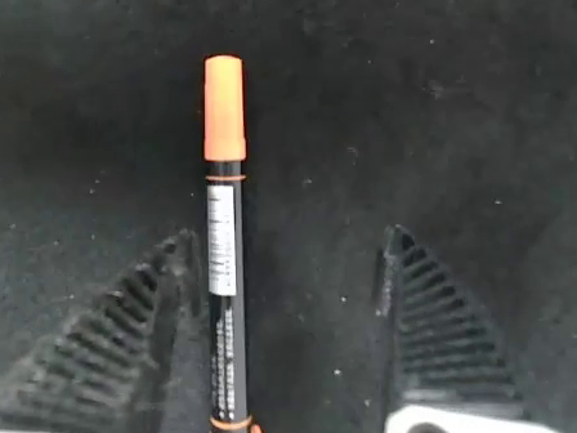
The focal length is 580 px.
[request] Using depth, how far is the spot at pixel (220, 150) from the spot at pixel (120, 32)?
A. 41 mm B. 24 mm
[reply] A
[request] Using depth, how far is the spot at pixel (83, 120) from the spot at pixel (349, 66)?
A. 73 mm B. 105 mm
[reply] A
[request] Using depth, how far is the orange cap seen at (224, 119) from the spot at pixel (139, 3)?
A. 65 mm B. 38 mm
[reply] B
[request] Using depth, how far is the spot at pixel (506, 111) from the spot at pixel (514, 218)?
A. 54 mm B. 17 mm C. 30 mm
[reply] C
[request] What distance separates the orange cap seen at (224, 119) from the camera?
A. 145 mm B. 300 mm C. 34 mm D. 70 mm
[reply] A
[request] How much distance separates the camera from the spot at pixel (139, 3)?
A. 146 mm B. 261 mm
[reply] A
